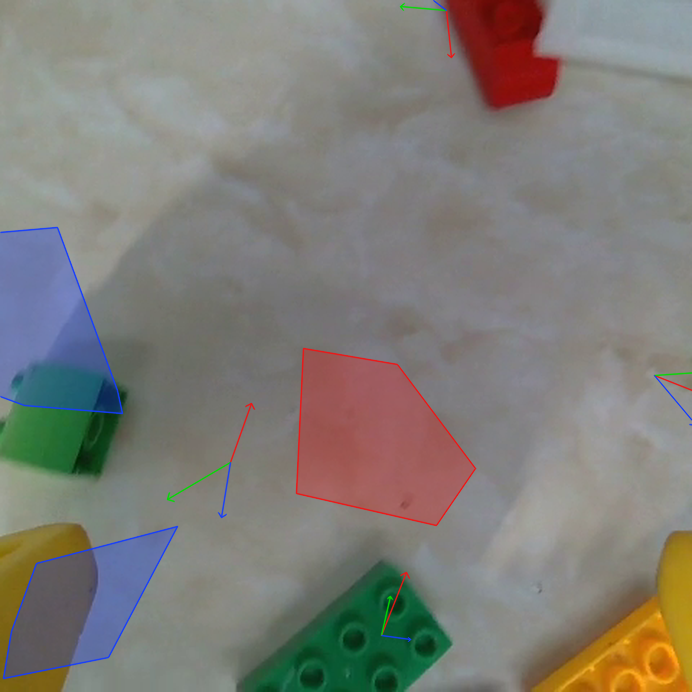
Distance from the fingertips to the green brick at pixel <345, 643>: 4.0 in.
